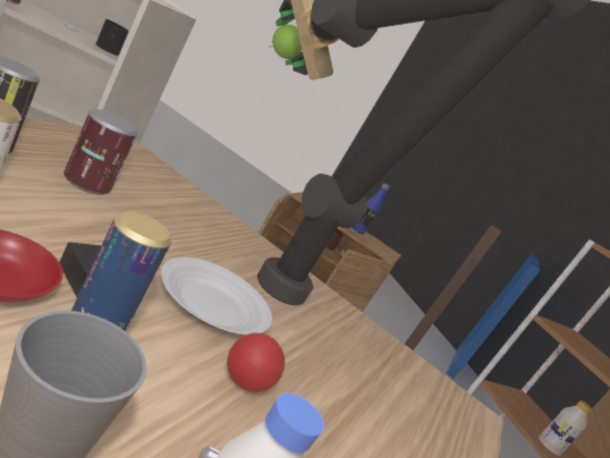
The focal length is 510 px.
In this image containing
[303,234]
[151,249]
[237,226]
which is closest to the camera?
[151,249]

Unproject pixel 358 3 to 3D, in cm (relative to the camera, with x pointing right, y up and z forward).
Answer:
(7.0, 29.4, 67.1)

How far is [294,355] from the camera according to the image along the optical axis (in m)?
0.660

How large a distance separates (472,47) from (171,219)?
0.508 metres

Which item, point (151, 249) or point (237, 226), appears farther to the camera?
point (237, 226)

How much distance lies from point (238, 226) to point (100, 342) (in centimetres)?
60.5

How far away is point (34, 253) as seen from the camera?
0.522 m

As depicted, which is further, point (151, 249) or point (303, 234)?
point (303, 234)

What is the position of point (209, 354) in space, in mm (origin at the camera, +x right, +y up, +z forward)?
(-106, -139, 564)

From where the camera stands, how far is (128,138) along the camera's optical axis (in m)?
0.739

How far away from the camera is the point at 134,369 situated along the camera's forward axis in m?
0.352

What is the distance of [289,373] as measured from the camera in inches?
24.31

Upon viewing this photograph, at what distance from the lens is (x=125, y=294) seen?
0.437 m

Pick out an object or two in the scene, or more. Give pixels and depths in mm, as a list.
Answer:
- cup (50, 416): 296 mm

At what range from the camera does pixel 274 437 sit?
272 millimetres

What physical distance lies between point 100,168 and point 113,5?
1.215 meters

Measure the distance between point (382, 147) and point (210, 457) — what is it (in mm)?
442

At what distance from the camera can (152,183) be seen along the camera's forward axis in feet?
3.028
